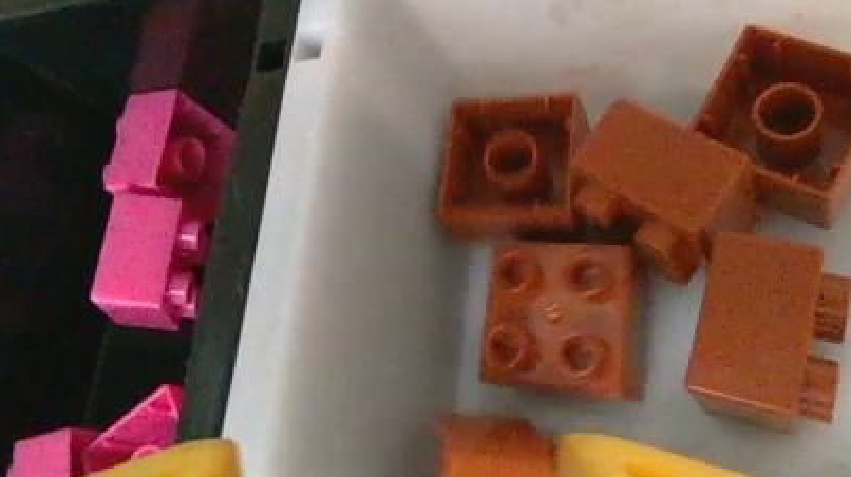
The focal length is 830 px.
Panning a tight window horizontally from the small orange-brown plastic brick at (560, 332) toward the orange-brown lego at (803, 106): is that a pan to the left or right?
right
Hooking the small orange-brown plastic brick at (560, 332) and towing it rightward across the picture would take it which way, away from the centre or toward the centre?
away from the centre
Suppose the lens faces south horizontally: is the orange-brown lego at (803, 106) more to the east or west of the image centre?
west
